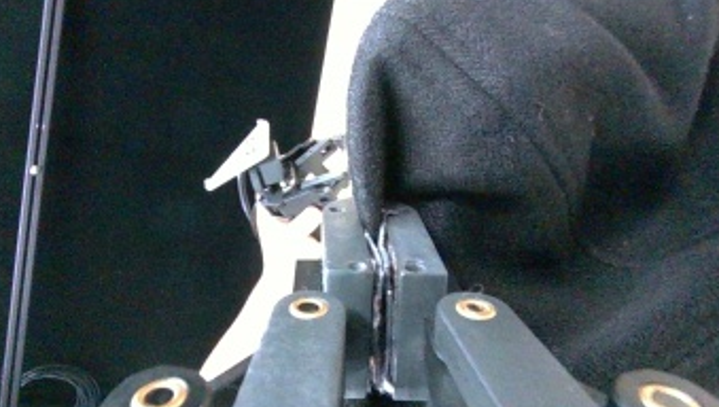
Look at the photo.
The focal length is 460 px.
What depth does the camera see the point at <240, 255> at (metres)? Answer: 1.386 metres
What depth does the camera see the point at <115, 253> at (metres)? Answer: 1.196 metres
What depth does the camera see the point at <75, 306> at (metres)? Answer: 1.168 metres
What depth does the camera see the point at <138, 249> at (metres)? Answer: 1.226 metres
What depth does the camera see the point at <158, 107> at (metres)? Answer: 1.181 metres
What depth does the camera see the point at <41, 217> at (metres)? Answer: 1.082 metres
